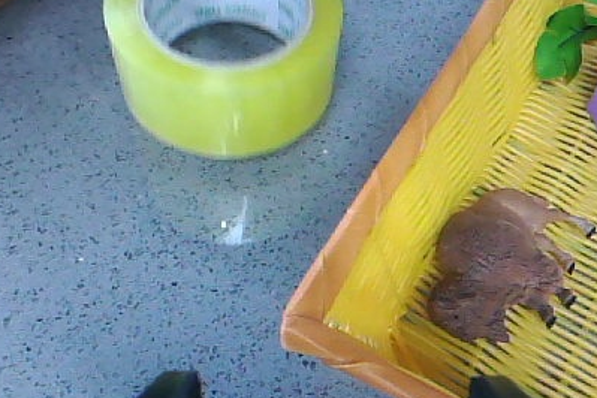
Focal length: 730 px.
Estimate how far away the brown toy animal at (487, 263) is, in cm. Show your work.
Actual size ≈ 5.7 cm
Opposite edges: (437, 249), (566, 287)
Size in the image = √((566 − 437)² + (287 − 249)²) = 134 px
Depth = focal length × actual size / size in the image = 730 × 5.7 / 134 = 31.1 cm
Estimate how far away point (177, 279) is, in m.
0.342
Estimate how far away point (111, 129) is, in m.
0.380
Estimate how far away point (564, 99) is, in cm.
40.4
